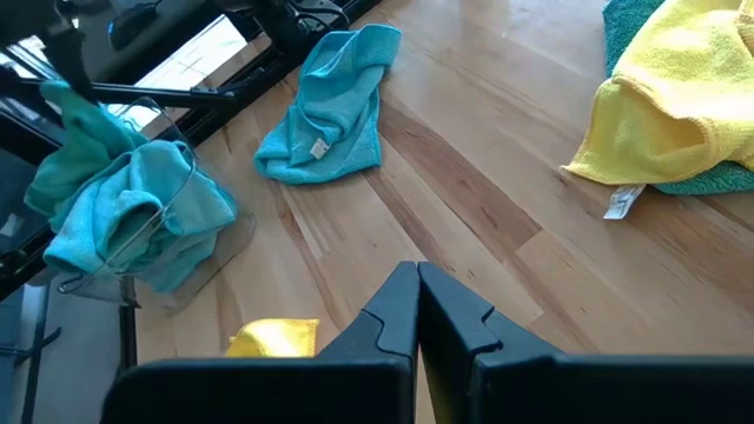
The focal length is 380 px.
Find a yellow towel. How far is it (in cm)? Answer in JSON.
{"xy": [672, 125], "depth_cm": 24.8}
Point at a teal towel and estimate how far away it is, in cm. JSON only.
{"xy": [100, 211], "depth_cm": 36.7}
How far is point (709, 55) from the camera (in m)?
0.272
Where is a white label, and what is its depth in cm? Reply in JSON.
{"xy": [627, 193], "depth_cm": 27.8}
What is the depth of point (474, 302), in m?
0.078
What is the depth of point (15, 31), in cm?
33.0
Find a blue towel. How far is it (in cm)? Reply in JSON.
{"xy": [321, 145], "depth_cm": 43.7}
